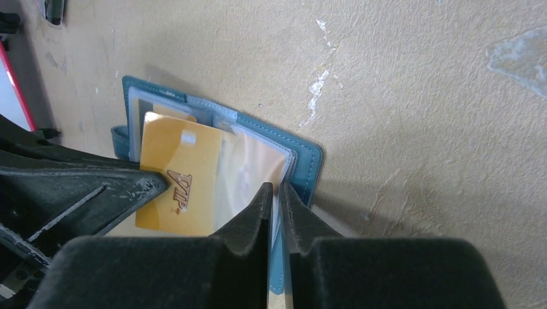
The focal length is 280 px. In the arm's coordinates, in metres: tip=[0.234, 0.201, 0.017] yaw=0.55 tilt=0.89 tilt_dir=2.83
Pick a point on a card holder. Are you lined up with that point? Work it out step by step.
Card holder: at (213, 115)
Going straight down, the gripper lands at: (285, 183)
Error right in the picture: about -0.049 m
Error up in the picture: about 0.036 m
Picture right, in the arm's axes = (cos(yaw), sin(yaw)) = (cos(0.55), sin(0.55)) = (0.853, 0.523)
Picture up, in the arm's axes = (-sin(yaw), cos(yaw)) = (-0.523, 0.853)
Move = error right * picture right + error up * picture up = -0.049 * (0.853, 0.523) + 0.036 * (-0.523, 0.853) = (-0.061, 0.005) m
Target = tip + move = (0.234, 0.201) + (-0.061, 0.005) = (0.173, 0.206) m
Distance to move = sqrt((-0.061)^2 + 0.005^2) = 0.061 m
Lined up (within 0.02 m)? 0.061 >= 0.02, so no
